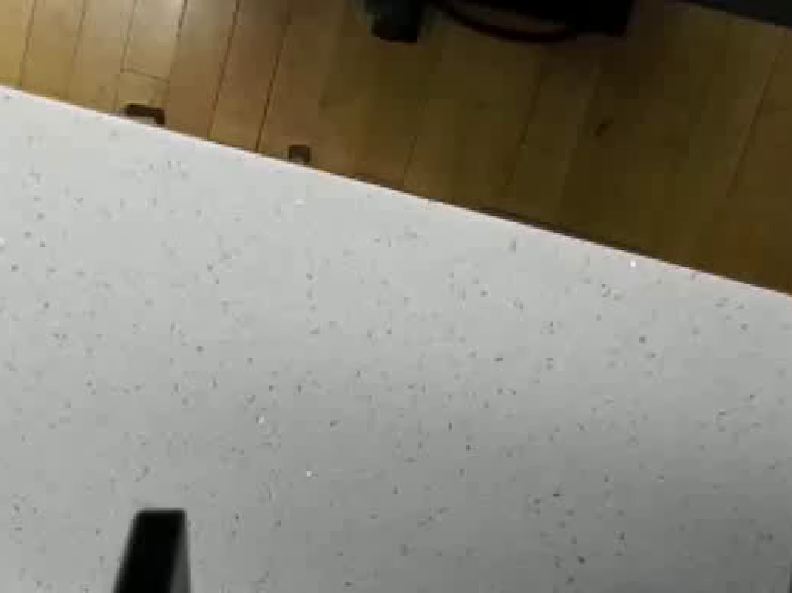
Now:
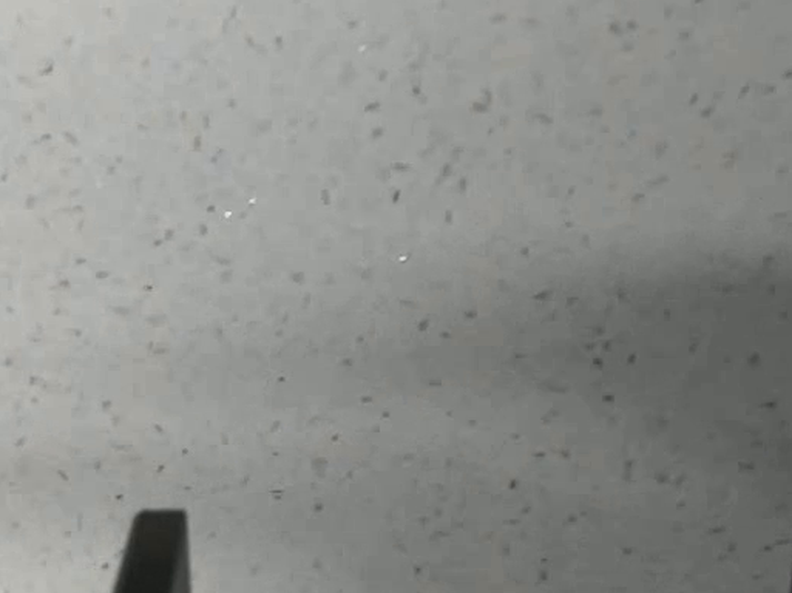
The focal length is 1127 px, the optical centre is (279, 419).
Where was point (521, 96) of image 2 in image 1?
[2, 353]
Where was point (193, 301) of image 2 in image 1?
out of view
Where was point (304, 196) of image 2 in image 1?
out of view
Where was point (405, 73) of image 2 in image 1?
out of view
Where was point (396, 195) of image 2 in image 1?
out of view
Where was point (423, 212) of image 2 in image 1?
out of view
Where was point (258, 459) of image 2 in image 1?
out of view
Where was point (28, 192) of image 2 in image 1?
out of view
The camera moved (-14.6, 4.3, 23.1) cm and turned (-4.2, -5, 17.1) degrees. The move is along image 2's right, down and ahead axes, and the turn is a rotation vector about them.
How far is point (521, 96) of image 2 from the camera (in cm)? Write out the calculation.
In image 1: (2, 353)
Lens distortion: small
With the camera's turn undone = (2, 353) rotated by (4.2, 5, -17.1) degrees = (83, 342)
Shift in x = 83 − 521 = -438 px
Pixels from centre = 83 − 279 = -196 px
Depth = (focal length × move right − pixels from centre × move ahead) / shift = (1127 × (-14.6) − (-196) × 23.1) / (-438) = (-16454.2 − (-4527.6)) / (-438) = -11926.6 / (-438) = 27.2 cm
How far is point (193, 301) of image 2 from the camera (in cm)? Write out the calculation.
In image 1: out of view, so can't triangulate
Depth ≈ 30.0 cm
